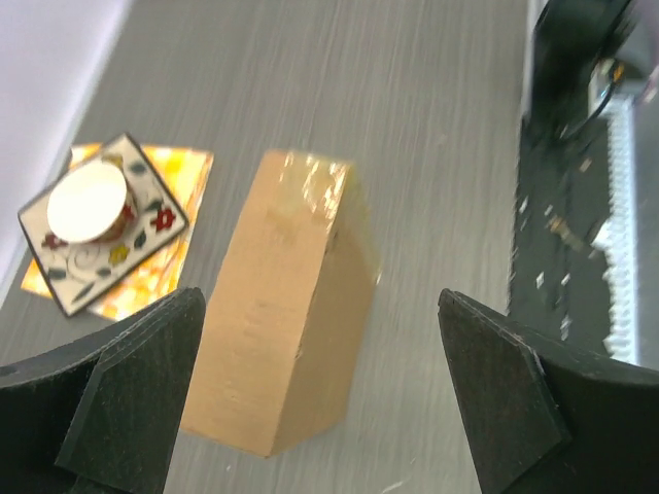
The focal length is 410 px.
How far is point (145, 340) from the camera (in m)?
0.10
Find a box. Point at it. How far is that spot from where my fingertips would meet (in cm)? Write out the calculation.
Where the fingertips would meet: pixel (321, 298), depth ≈ 14.9 cm
Box: pixel (289, 304), depth ≈ 23.5 cm
Forward = object depth - fingertip depth = 23.5 - 14.9 = 8.6 cm
Right of the fingertips ≈ -2.0 cm
Down from the fingertips ≈ 1.4 cm
Distance = √(forward² + right² + down²) = √(8.6² + (-2.0)² + 1.4²) = 8.9 cm
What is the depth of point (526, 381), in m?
0.09
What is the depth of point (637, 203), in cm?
46.7
